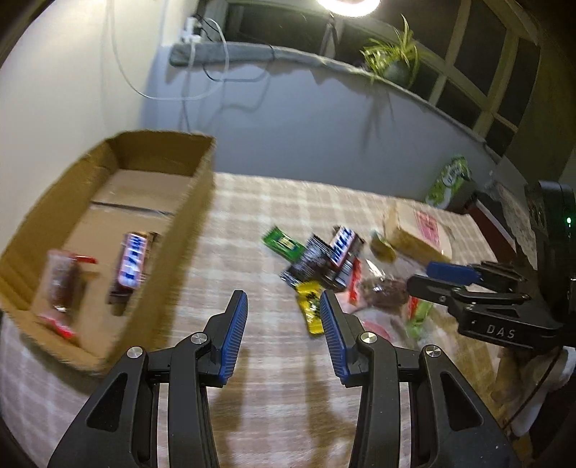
Input: which of the point at 150,190 and the point at 260,408 does the camera see from farther away
Output: point at 150,190
Input: which of the point at 363,225 and the point at 300,305 does the camera see from farther away
Output: point at 363,225
Input: which of the point at 308,406 and the point at 336,284 does the camera see from farther away
Output: point at 336,284
Input: What is the distance between the camera and the point at 126,274? (in m) Just the number.
Output: 0.138
Input: how far the point at 308,406 from the point at 300,305
(in m) Just the number.
Output: 0.089
Input: How distant is the point at 363,225 from the point at 260,408? (in m) Just the number.
Output: 0.244
